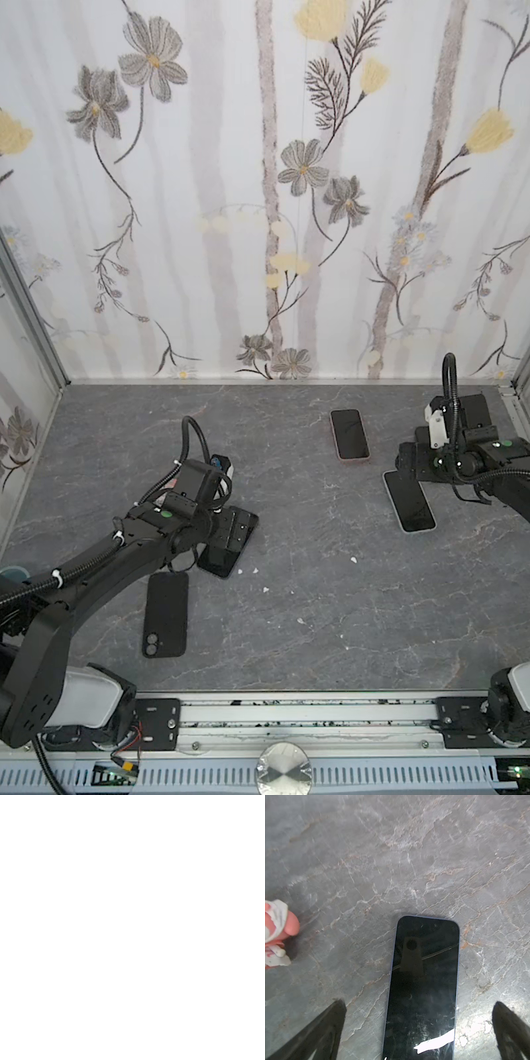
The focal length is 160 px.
**Tell me the sideways distance I'd have to cover to line up with the blue-edged phone at 424,974. (in cm) Round it. Don't use digits.**
One centimetre right

**what is distance of the blue-edged phone at 424,974 to the camera
(in cm) Round it. Don't use digits.**
Sixteen centimetres

